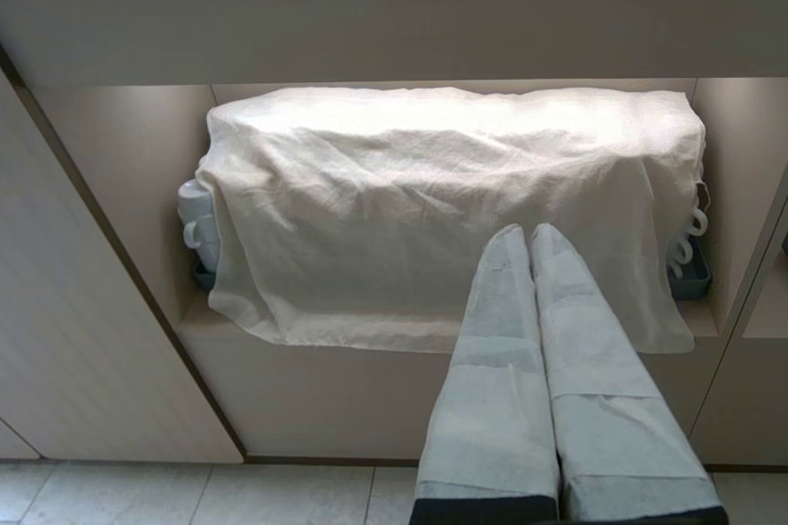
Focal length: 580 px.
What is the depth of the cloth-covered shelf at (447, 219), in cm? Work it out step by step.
True size ~ 67.8 cm
Edge pixels: (217, 219), (691, 221)
Apparent size = sqrt((691 - 217)**2 + (221 - 219)**2) = 474 px
Depth = focal length * true size / apparent size = 580 * 67.8 / 474 = 83.0 cm
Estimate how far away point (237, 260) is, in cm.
86.1
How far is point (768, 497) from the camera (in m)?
1.068
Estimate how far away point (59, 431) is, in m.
1.060
